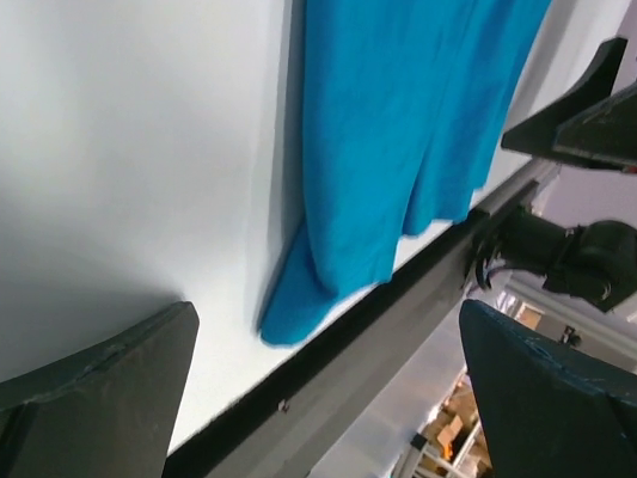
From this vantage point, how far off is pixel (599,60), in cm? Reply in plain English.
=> The z-distance from the camera to pixel (599,60) is 35.5 centimetres.
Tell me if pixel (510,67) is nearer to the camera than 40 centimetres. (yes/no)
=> yes
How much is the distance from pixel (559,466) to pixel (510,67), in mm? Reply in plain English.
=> The distance separating pixel (559,466) and pixel (510,67) is roughly 245 millimetres.
